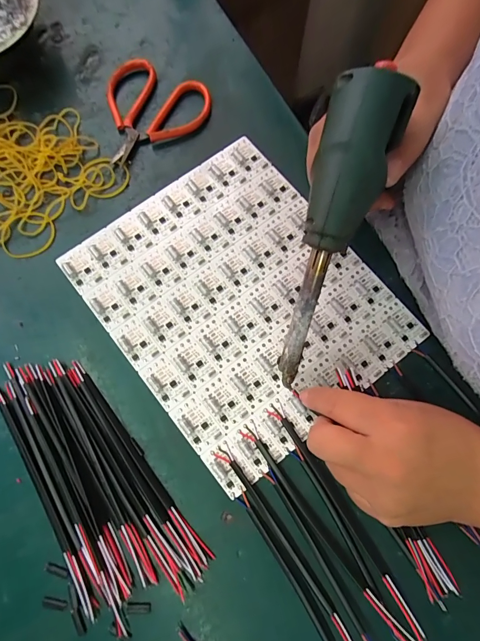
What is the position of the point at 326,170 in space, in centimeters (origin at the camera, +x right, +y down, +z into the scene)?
(4.7, -7.9, 20.2)

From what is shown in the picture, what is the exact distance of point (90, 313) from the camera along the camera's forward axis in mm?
276

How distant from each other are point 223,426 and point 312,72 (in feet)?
3.41

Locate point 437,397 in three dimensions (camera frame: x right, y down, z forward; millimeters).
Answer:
(152, 64, 267)

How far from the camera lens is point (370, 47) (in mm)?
981

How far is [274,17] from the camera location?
2.658 ft

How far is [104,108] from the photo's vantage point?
0.34m

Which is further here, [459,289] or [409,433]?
[459,289]

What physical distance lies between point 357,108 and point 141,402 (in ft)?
0.74

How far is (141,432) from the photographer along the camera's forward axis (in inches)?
9.79

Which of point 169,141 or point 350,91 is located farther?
point 169,141

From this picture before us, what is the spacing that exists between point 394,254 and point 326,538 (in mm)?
228

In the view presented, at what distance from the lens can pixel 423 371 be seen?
0.901ft

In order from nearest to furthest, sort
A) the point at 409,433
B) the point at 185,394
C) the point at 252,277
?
the point at 409,433, the point at 185,394, the point at 252,277

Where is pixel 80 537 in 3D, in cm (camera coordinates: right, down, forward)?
(-11.2, 15.4, 21.9)

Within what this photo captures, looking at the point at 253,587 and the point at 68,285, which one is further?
the point at 68,285

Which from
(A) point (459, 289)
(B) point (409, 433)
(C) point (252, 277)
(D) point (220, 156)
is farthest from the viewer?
(D) point (220, 156)

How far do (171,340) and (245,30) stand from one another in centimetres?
80.5

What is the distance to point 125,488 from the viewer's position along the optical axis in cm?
23.1

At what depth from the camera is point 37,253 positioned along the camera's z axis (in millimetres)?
293

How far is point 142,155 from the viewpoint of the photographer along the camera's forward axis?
1.068 feet

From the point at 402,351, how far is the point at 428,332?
2.7 cm

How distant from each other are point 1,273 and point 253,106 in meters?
0.27
